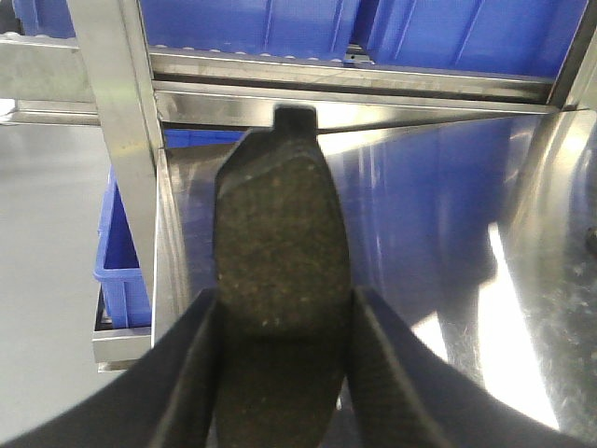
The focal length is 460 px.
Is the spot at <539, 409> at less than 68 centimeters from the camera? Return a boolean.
true
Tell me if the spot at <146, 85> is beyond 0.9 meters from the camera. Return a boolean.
false
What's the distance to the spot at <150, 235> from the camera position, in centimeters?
about 64.6 centimeters
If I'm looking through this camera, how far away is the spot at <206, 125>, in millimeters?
about 581 millimeters
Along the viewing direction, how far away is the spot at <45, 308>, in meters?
about 1.312 meters
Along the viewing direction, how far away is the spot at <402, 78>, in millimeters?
about 635 millimeters
